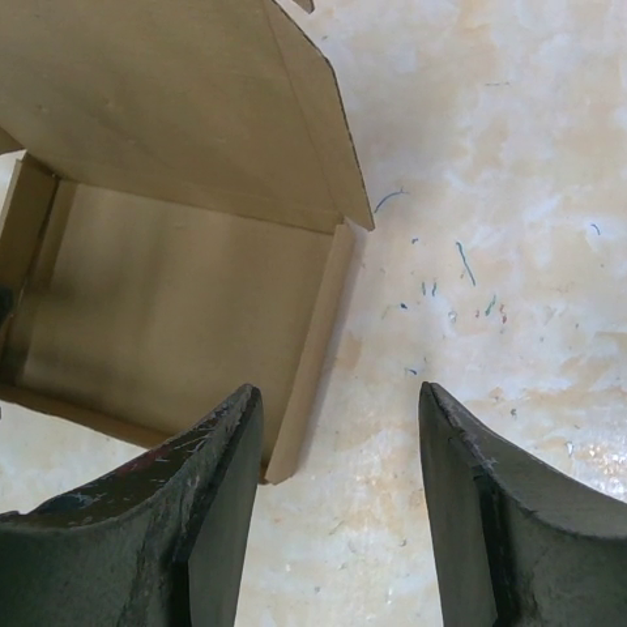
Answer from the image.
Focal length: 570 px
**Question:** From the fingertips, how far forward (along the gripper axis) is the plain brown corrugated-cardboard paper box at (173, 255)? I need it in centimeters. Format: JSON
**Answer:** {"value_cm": 15.7}

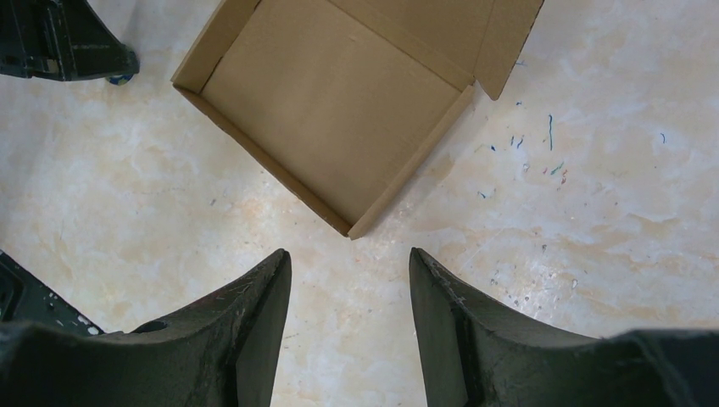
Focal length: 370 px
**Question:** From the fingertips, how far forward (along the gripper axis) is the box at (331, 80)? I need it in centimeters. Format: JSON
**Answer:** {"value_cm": 18.5}

